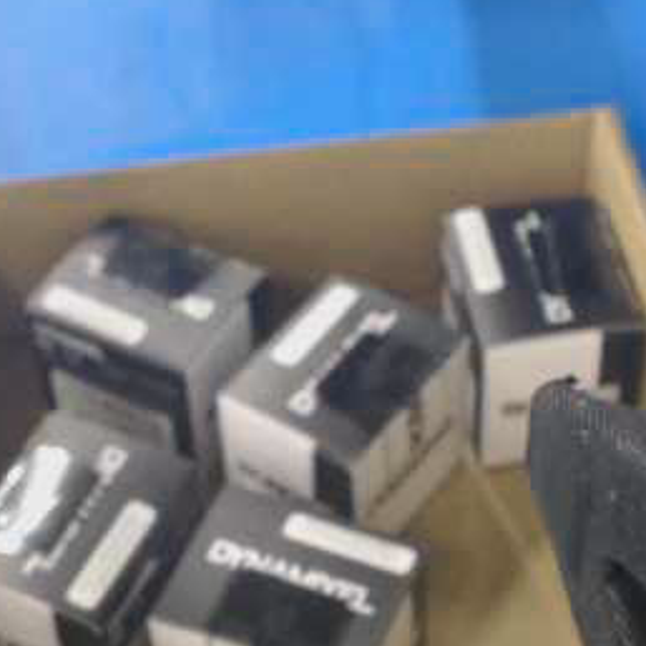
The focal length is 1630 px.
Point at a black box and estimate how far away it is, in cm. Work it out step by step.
Location: (285, 619)
Edges: (157, 607), (413, 607)
Size in the image = 413 - 157 = 256 px
Physical size ≈ 6.4 cm
Depth = focal length × physical size / size in the image = 1630 × 6.4 / 256 = 40.8 cm
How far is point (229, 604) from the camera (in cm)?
41.1
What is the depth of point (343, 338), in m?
0.47
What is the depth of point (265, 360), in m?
0.47
